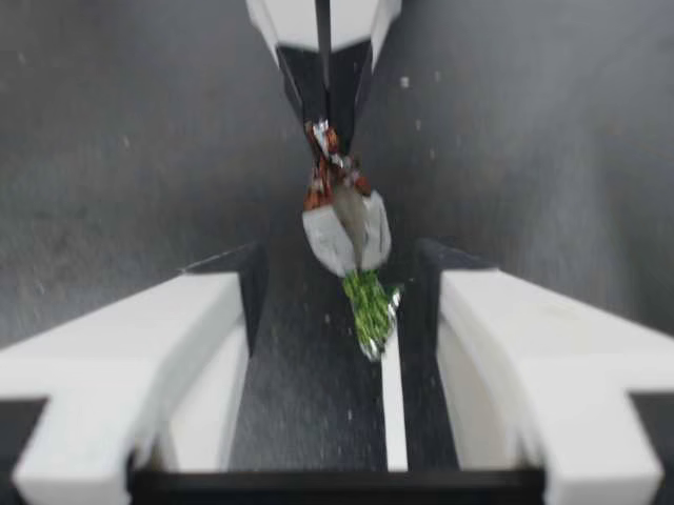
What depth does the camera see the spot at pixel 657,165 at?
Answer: 384 mm
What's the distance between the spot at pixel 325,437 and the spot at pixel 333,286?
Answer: 83 mm
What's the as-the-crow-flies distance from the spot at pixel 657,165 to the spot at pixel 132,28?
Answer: 370 mm
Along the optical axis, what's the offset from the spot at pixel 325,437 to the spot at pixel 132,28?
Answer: 173 mm
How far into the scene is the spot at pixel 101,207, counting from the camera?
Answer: 408 mm
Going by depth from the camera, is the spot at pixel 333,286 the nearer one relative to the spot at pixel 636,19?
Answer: Yes
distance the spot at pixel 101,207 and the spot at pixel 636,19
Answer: 370 mm
